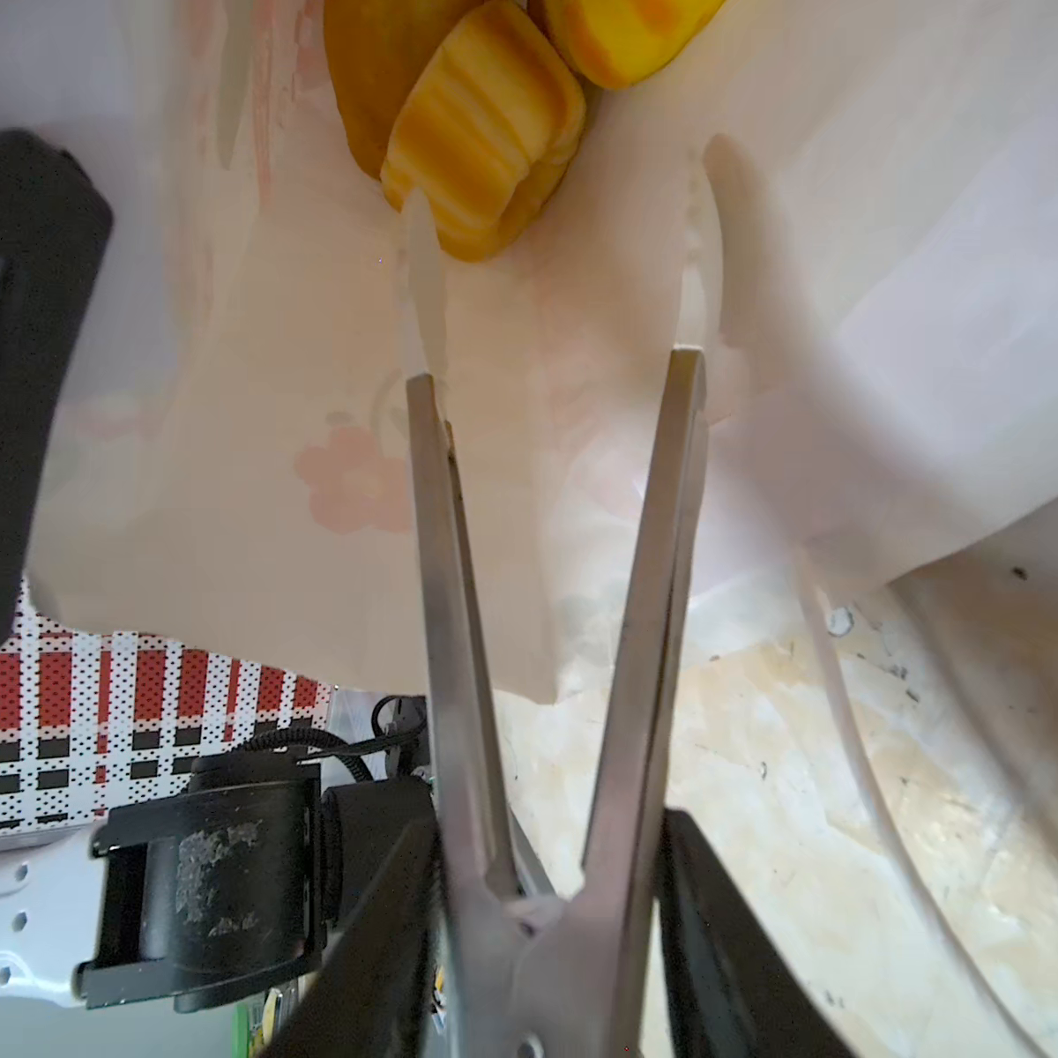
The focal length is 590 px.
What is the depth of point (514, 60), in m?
0.216
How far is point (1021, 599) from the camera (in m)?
0.114
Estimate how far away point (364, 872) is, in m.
0.269
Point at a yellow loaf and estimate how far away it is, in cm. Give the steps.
Location: (486, 134)
Endpoints: (420, 77), (554, 189)
Apparent span = √((554 − 420)² + (189 − 77)²) = 175 px
Real span ≈ 6.7 cm
Distance = focal length × real span ÷ apparent span = 590 × 6.7 ÷ 175 = 22.6 cm
